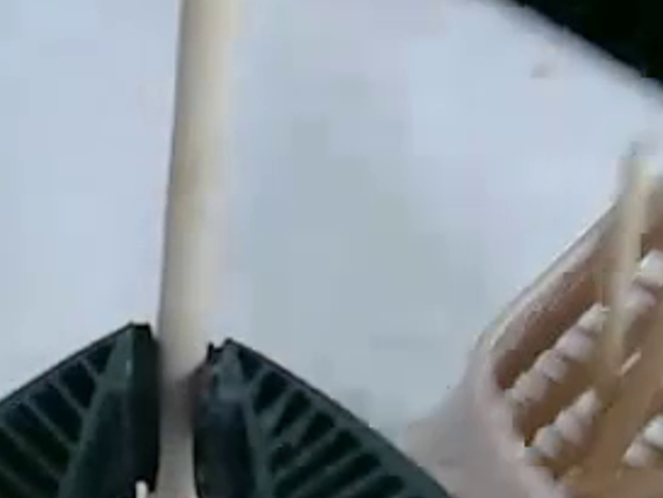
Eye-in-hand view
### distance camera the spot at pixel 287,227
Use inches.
16.0 in.

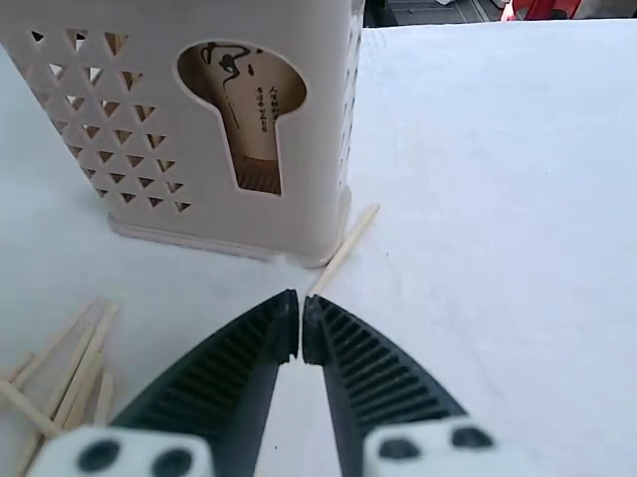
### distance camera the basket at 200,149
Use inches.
7.6 in.

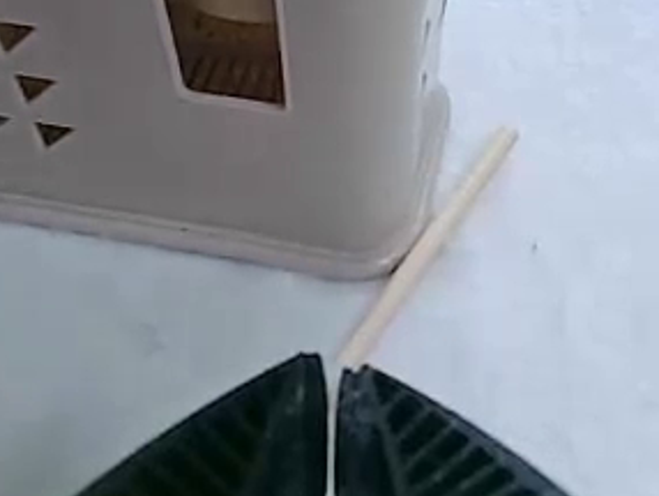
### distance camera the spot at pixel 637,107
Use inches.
11.1 in.

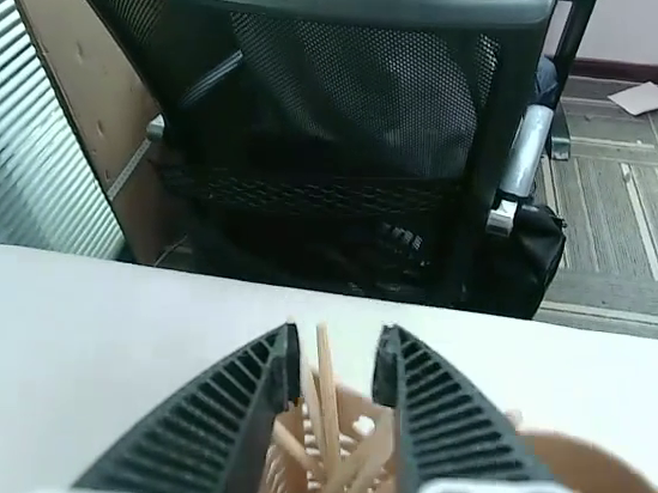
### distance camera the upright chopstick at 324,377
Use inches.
8.4 in.

